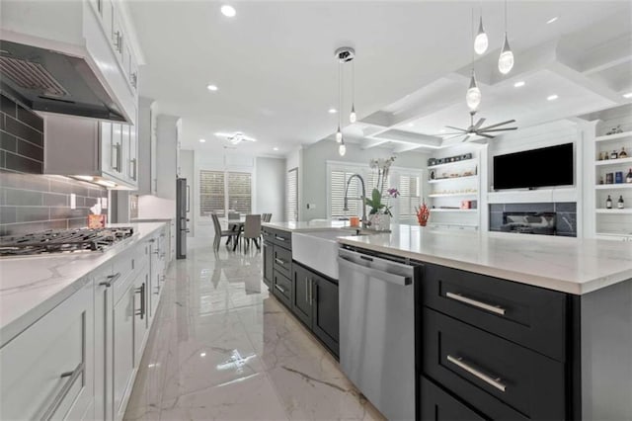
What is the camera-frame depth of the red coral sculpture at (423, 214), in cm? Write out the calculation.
Opposite edges: (423, 202), (423, 226)
Physical span across the line of sight ≈ 34.7 cm
Span in pixels = 226 - 202 = 24 px
Focal length ≈ 270 px
Distance from the camera = focal length * physical span / span in pixels = 270 * 34.7 / 24 = 390.4 cm
